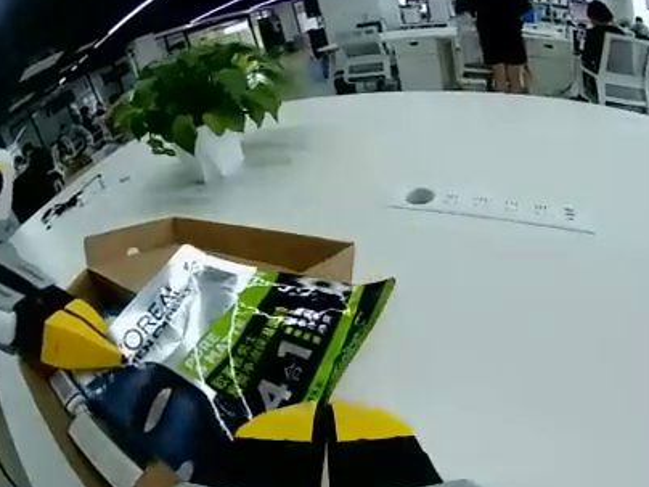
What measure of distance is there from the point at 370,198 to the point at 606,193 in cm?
36.7

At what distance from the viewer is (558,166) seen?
1.459 feet

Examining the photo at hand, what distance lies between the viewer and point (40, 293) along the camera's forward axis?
0.492 feet

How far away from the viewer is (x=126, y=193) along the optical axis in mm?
842

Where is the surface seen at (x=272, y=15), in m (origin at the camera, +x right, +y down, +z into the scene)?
(-0.943, -4.174, 5.120)

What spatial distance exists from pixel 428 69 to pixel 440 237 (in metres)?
2.81

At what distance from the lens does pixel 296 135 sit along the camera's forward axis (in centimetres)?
80.4

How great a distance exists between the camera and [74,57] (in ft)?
14.04

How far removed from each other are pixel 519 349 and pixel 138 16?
23.113 ft

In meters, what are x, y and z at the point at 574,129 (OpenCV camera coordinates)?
(0.521, -0.244, 0.538)

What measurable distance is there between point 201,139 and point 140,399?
594 mm

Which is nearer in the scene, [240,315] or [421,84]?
[240,315]

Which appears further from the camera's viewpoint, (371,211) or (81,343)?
(371,211)

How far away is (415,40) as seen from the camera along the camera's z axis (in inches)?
98.70

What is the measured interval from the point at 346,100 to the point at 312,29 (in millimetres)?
4865

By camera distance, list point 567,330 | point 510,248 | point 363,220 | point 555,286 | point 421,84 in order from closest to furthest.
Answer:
point 567,330, point 555,286, point 510,248, point 363,220, point 421,84

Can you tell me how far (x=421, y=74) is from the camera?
2.66 metres

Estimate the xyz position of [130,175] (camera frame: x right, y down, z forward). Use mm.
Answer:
(-648, -232, 991)

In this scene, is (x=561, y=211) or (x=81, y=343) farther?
(x=561, y=211)

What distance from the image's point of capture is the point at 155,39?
16.771ft

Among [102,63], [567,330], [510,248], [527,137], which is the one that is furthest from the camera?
[102,63]

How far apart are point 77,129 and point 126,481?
6.76 metres

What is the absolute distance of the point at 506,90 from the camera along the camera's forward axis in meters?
2.18
